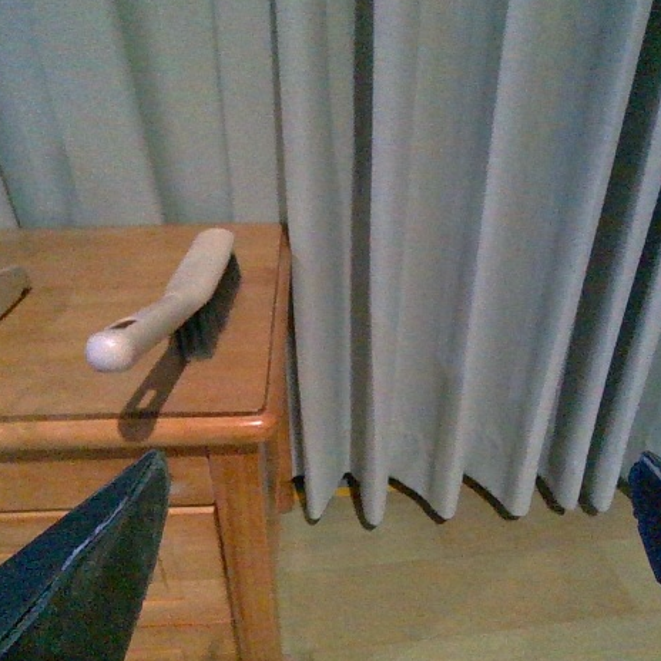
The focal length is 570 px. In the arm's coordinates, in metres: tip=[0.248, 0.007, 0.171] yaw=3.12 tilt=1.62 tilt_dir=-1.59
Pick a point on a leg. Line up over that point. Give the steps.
Leg: at (242, 554)
Spot straight below the gripper: below the picture
Error right in the picture ≈ -0.110 m
Error up in the picture ≈ 0.282 m
Picture right, in the arm's axes = (cos(yaw), sin(yaw)) = (cos(3.12), sin(3.12)) = (-1.000, 0.022)
Picture up, in the arm's axes = (-sin(yaw), cos(yaw)) = (-0.022, -1.000)
Move = error right * picture right + error up * picture up = -0.110 * (-1.000, 0.022) + 0.282 * (-0.022, -1.000) = (0.104, -0.284) m
Goal = tip + move = (0.248, 0.007) + (0.104, -0.284) = (0.352, -0.277) m
Length of the move = sqrt(0.104^2 + (-0.284)^2) = 0.302 m
Lined up before the move (within 0.02 m)? 0.302 >= 0.02, so no
